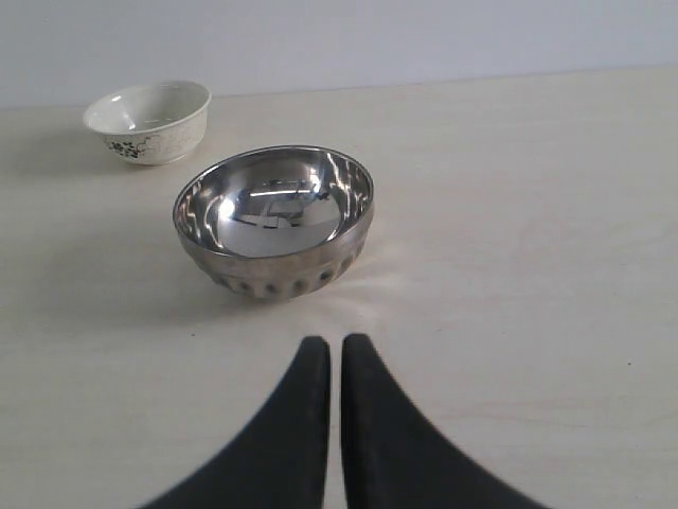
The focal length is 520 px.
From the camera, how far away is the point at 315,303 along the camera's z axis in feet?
1.19

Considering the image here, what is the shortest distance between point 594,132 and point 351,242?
13.08 inches

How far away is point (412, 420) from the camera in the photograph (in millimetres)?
81

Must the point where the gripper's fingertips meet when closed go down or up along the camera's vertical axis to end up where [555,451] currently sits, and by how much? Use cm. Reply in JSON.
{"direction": "down", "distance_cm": 7.8}

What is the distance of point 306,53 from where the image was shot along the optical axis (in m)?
0.64

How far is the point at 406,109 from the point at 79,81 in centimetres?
41.1

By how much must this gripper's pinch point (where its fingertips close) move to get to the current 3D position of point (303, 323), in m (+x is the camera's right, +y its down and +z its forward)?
(-0.022, 0.029, 0.228)

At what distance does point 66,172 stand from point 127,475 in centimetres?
36.8

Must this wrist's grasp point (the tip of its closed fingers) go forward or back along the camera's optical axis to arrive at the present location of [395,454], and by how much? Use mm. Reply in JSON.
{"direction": "back", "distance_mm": 49}

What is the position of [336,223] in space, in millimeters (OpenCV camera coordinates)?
(-1, -7, 361)

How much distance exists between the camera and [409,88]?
2.113 ft

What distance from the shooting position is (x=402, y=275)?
0.38 meters

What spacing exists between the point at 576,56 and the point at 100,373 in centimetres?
61.0

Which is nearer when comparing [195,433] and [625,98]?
[195,433]

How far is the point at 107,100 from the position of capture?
53.8cm

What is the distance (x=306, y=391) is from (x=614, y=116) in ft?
1.83

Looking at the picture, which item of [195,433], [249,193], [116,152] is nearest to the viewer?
[195,433]

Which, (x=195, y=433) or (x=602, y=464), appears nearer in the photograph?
(x=602, y=464)

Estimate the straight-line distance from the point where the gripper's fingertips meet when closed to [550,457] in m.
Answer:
0.20

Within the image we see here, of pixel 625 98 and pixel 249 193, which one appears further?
pixel 625 98

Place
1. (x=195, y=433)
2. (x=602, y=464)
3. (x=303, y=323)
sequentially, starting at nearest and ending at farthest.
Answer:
(x=602, y=464), (x=195, y=433), (x=303, y=323)

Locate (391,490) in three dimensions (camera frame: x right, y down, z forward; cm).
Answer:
(0.6, 3.0, 6.2)

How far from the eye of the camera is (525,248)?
39.1 cm

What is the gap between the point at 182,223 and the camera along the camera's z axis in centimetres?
34.0

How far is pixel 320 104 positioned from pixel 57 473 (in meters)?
0.47

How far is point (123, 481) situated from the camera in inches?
10.73

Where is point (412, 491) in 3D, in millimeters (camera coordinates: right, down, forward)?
(9, 30, 62)
